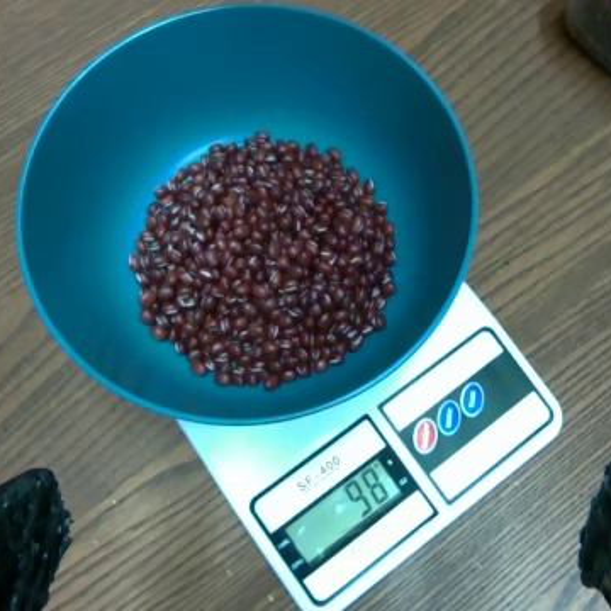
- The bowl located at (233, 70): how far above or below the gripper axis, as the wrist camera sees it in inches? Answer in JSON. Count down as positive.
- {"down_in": -2.3}
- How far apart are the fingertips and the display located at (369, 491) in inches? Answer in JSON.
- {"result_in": 6.5}
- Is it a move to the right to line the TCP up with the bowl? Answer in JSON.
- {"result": false}
